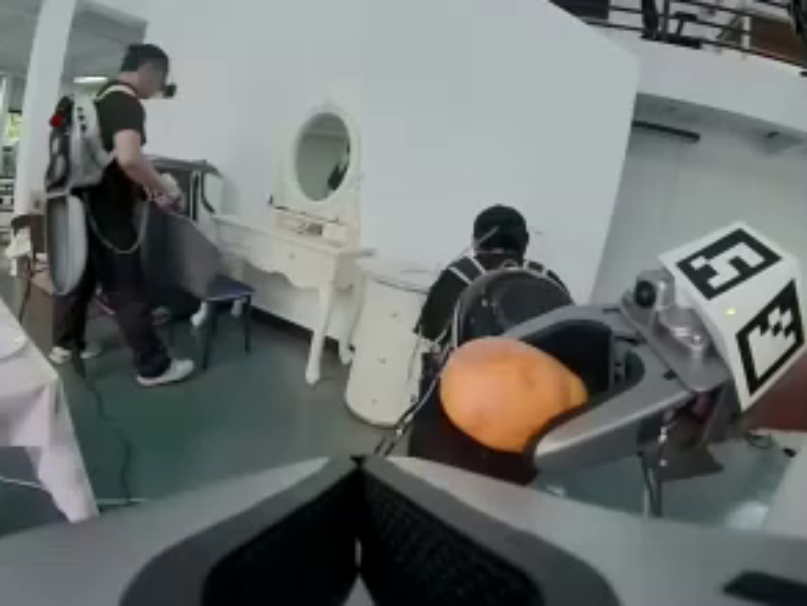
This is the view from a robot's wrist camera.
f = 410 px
[request] To grasp the food at [505, 389], what opening width is needed (m)? Tell me briefly.
[reply] Around 0.062 meters, I'd say.
[request] What depth does the camera see the food at [505, 389] at (m)? Tell me briefly.
[reply] Roughly 0.203 meters from the viewpoint.
